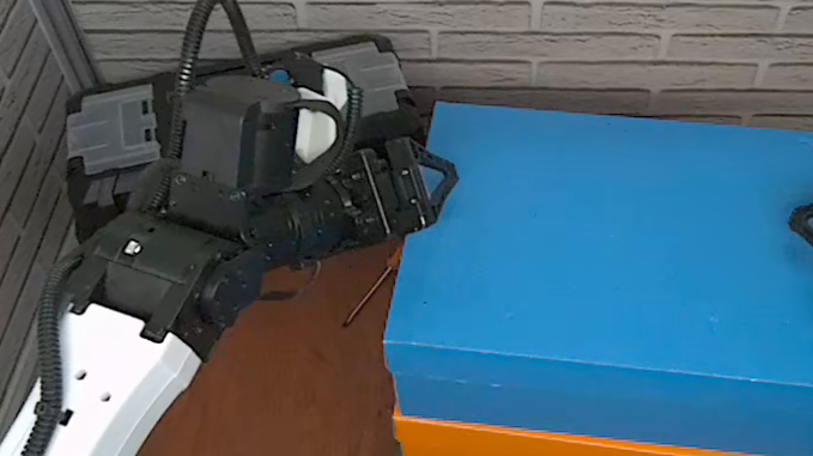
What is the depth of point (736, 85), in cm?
120.7
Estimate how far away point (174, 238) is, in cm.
48.2
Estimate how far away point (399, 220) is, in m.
0.607
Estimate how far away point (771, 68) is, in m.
1.182
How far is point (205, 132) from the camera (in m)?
0.498
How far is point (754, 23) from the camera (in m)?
1.128
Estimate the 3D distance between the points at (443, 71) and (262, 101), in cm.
69.9
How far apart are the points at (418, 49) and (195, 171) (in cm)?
68.8
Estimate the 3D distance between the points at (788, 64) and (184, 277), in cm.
94.7
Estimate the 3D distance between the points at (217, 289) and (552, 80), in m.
0.806
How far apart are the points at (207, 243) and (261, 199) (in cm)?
6.3
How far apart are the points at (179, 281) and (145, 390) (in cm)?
5.8
